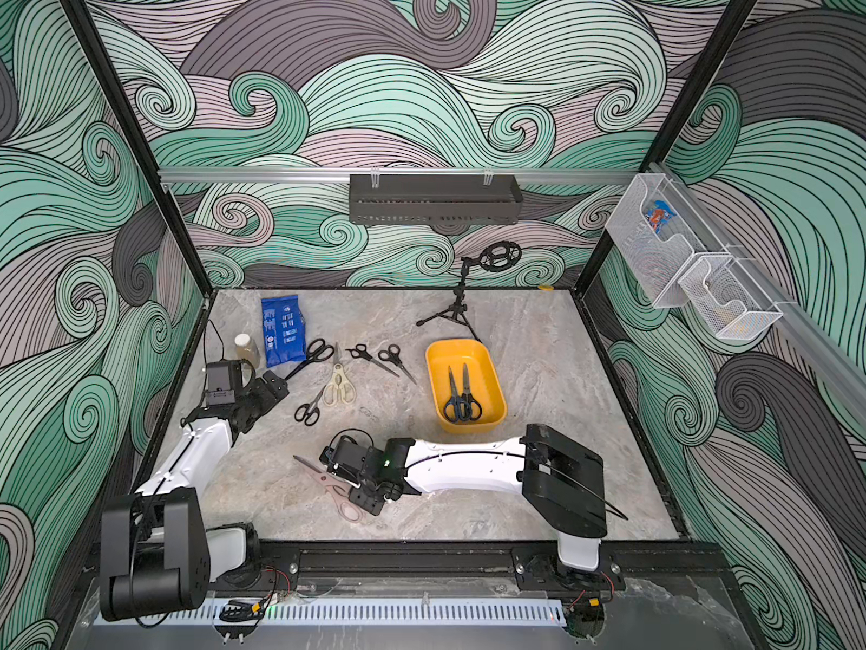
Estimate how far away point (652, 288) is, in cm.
84.7
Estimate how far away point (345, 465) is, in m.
0.643
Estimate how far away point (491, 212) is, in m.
0.914
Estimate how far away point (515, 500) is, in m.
0.836
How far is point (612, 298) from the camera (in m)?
1.125
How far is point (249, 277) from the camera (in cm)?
125.6
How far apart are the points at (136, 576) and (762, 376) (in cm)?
98.7
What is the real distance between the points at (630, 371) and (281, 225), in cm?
103.0
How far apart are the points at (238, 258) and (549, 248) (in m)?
0.930
